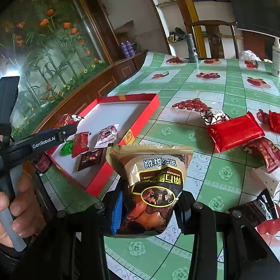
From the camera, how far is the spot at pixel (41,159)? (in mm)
303 millimeters

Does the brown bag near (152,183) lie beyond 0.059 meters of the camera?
yes

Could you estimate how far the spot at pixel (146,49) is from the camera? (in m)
1.523 meters

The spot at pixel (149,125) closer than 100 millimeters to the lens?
no

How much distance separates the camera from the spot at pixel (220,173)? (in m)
0.159 meters

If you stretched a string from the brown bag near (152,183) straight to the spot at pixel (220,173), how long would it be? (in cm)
12.7 centimeters

